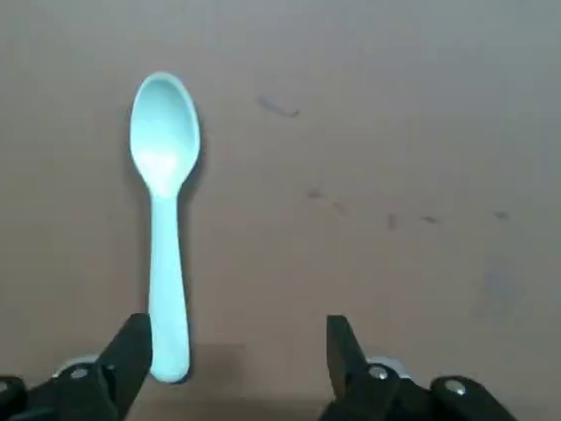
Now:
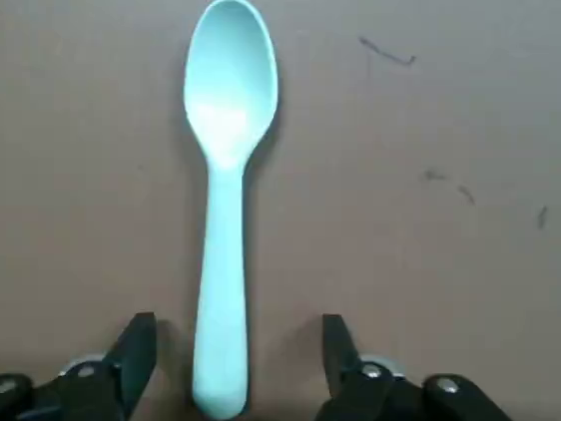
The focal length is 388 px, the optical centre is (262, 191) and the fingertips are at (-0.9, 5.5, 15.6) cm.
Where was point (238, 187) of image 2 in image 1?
[172, 210]
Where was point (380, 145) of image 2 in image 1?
[277, 174]
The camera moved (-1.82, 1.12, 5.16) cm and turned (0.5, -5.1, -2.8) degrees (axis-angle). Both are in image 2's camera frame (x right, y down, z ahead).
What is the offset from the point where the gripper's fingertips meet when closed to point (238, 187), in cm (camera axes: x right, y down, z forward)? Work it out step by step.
Same point in image 1: (172, 210)
Lens distortion: small
Without the rotation = (172, 210) rotated by (-0.5, 5.1, 2.8) degrees = (207, 210)
Shift in x = 207 − 238 = -31 px
Pixels from centre = 207 − 262 = -55 px
Depth = (focal length × move right − pixels from centre × move ahead) ÷ shift = (388 × (-1.82) − (-55) × 5.16) ÷ (-31) = (-706.16 − (-283.8)) ÷ (-31) = -422.36 ÷ (-31) = 13.6 cm
Right of the camera = (x − centre x) × depth ÷ focal length = (238 − 262) × 13.6 ÷ 388 = -0.8 cm
Down from the camera = (y − centre y) × depth ÷ focal length = (187 − 191) × 13.6 ÷ 388 = -0.1 cm
From the fingertips = (right, down, depth) − fingertips = (-0.8, -0.1, 13.6) − (-0.9, 5.5, 15.6) = (0.1, -5.6, -2.0) cm
Between the fingers? no
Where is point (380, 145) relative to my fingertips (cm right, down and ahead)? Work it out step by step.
Same point in image 1: (277, 174)
Lens distortion: small
Without the rotation = (277, 174) rotated by (-0.5, 5.1, 2.8) degrees = (313, 179)
Shift in x = 313 − 380 = -67 px
Pixels from centre = 313 − 262 = 51 px
Depth = (focal length × move right − pixels from centre × move ahead) ÷ shift = (388 × (-1.82) − 51 × 5.16) ÷ (-67) = (-706.16 − 263.16) ÷ (-67) = -969.32 ÷ (-67) = 14.5 cm
Right of the camera = (x − centre x) × depth ÷ focal length = (380 − 262) × 14.5 ÷ 388 = 4.4 cm
Down from the camera = (y − centre y) × depth ÷ focal length = (145 − 191) × 14.5 ÷ 388 = -1.7 cm
From the fingertips = (right, down, depth) − fingertips = (4.4, -1.7, 14.5) − (-0.9, 5.5, 15.6) = (5.3, -7.2, -1.1) cm
Between the fingers? no
